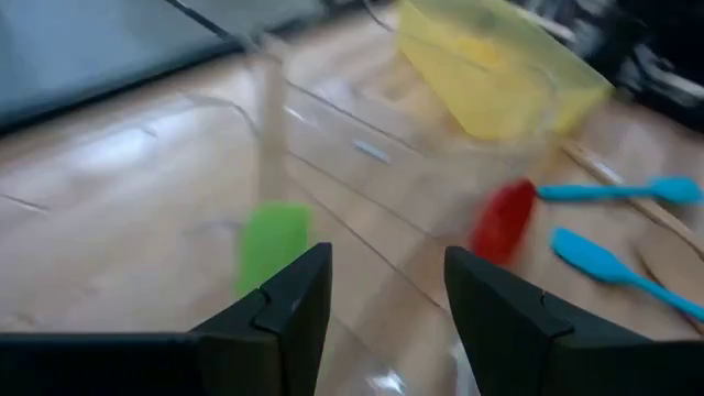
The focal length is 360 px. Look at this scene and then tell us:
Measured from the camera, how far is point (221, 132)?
366 millimetres

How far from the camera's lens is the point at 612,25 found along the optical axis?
0.541m

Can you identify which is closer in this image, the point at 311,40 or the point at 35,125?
the point at 35,125

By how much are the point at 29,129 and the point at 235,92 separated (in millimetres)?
193

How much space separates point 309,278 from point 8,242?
299mm

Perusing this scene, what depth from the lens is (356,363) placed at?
9.55 inches

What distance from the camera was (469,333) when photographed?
87mm

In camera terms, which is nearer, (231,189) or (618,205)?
(231,189)

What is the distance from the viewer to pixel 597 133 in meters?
0.496

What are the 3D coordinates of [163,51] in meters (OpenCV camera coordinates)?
(-0.228, -0.180, 0.420)

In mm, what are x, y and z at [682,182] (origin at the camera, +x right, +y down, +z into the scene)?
(391, -24, 420)

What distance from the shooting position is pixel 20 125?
1.040 ft

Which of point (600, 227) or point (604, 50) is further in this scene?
point (604, 50)

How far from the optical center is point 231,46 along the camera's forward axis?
0.450m

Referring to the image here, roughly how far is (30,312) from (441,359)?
27.7 centimetres

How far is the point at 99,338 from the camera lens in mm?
36

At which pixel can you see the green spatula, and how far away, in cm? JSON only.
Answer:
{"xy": [271, 242], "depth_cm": 19.9}

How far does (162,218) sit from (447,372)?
0.250 metres
